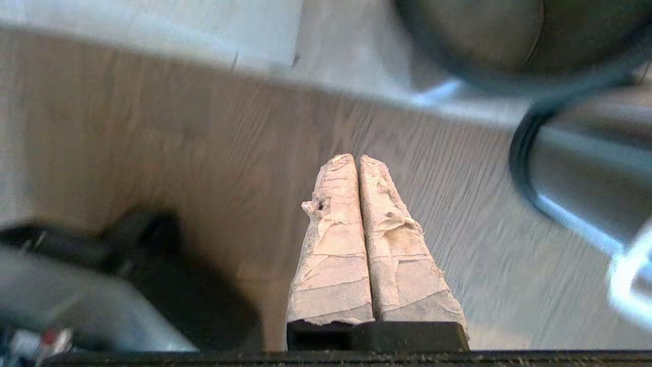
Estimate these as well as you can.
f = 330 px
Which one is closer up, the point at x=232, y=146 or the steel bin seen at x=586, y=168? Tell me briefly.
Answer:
The steel bin seen at x=586, y=168, I think.
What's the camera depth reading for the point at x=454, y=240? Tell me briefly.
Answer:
Depth: 585mm.
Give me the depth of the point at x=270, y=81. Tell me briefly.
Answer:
Close to 557mm.
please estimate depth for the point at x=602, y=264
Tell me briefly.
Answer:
Close to 564mm.
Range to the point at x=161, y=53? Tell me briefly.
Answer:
Estimated at 572mm.
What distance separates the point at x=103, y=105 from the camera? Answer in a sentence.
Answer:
I'd estimate 613mm.
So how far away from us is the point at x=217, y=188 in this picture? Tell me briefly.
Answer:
Roughly 621mm.
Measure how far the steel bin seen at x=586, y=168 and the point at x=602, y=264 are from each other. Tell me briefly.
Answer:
About 297mm.
